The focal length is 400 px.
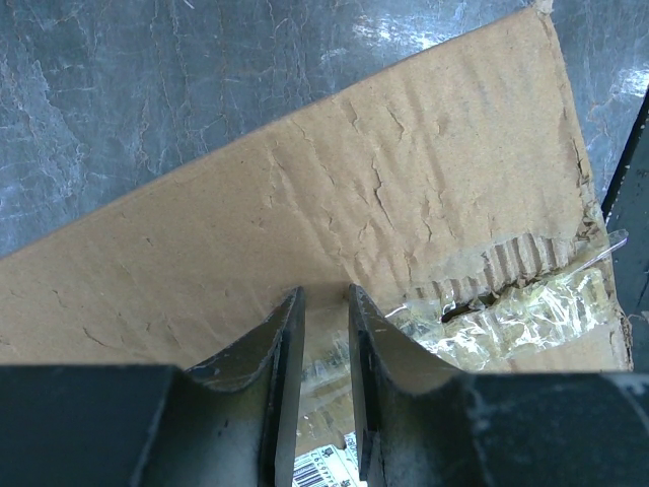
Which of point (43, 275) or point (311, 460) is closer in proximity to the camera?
point (43, 275)

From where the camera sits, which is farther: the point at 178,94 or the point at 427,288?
the point at 178,94

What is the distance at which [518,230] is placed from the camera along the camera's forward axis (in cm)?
14.2

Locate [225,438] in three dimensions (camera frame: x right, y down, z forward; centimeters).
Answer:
(-1.4, 2.6, 5.4)

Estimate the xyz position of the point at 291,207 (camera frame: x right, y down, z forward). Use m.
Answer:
(-0.013, -0.013, 0.133)

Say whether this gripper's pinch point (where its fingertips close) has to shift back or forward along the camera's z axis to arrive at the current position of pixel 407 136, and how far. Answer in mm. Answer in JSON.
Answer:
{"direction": "back", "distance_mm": 22}

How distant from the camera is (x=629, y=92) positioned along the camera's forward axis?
1.017 ft

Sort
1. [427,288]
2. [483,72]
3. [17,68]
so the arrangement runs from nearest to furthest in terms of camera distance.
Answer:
[483,72] → [427,288] → [17,68]

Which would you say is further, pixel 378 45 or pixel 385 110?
pixel 378 45

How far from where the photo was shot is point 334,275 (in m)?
0.142

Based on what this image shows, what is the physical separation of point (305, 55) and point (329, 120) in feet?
0.624

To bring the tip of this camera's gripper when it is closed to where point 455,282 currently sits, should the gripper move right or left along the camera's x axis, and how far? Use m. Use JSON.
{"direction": "right", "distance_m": 0.049}

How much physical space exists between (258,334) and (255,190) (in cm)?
5.3

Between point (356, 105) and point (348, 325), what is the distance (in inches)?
3.07

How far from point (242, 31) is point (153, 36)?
0.063 metres

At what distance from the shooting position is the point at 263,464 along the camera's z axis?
0.079 m

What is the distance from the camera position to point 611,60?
0.301m

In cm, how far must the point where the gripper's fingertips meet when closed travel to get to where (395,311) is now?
2.7

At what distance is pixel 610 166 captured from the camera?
1.077 feet

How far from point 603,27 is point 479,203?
0.264 metres

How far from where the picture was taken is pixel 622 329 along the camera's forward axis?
0.158 metres

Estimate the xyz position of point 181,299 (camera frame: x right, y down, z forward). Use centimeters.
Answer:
(-5.3, 1.9, 14.1)

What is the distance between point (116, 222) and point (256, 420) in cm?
9.3

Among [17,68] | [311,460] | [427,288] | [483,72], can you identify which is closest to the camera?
[483,72]

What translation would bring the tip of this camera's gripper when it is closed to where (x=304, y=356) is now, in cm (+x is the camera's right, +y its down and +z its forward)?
(-0.8, 2.4, 0.2)

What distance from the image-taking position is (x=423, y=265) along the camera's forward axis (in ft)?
0.475

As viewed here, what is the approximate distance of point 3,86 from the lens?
28.1 cm
